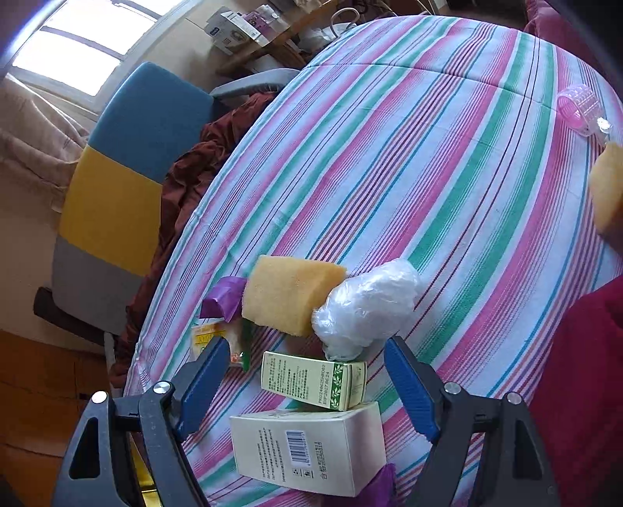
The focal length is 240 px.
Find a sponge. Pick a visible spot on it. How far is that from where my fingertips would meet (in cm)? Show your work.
Where the fingertips would meet: at (308, 339), depth ≈ 12.9 cm
Sponge: at (290, 294), depth ≈ 16.7 cm
Ahead = object depth - fingertip depth = 16.7 - 12.9 = 3.8 cm
Right of the fingertips ≈ -1.3 cm
Down from the fingertips ≈ -2.2 cm
Distance = sqrt(ahead^2 + right^2 + down^2) = sqrt(3.8^2 + (-1.3)^2 + (-2.2)^2) = 4.6 cm
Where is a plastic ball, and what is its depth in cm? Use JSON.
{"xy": [366, 309], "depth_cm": 12.7}
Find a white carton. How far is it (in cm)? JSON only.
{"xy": [312, 448], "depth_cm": 10.8}
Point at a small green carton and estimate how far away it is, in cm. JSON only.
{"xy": [315, 383], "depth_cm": 14.0}
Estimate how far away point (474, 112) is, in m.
0.141
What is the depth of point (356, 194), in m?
0.195
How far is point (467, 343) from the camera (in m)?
0.118
